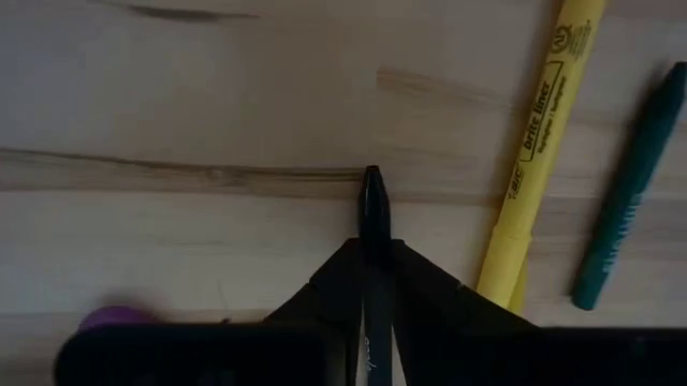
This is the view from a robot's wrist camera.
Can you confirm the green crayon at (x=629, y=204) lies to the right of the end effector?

yes

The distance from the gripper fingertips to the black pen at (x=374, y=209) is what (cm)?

around 1.6 cm

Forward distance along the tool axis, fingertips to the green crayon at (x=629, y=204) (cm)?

around 1.1 cm

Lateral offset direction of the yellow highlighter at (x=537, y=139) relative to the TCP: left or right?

right

